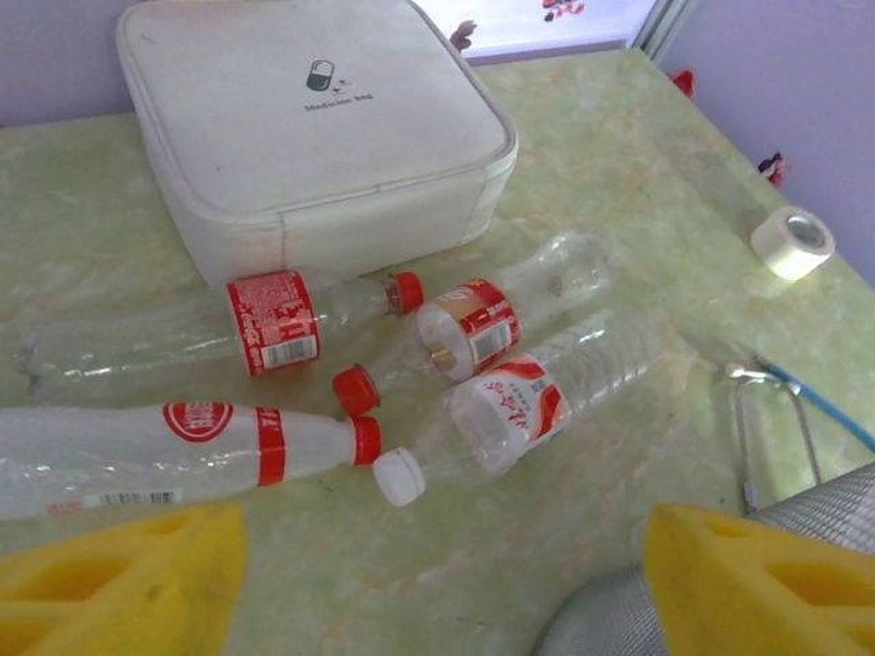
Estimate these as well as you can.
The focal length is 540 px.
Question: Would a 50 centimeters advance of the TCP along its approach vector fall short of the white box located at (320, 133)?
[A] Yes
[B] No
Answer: [B] No

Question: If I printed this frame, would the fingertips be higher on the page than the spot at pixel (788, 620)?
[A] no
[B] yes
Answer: [B] yes

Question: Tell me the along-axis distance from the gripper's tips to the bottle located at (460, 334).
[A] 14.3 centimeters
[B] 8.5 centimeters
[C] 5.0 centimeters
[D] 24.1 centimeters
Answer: [D] 24.1 centimeters

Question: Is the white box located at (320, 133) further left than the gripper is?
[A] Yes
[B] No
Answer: [A] Yes

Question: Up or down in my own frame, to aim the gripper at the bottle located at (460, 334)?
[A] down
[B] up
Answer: [A] down

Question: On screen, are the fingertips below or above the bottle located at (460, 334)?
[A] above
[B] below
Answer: [B] below

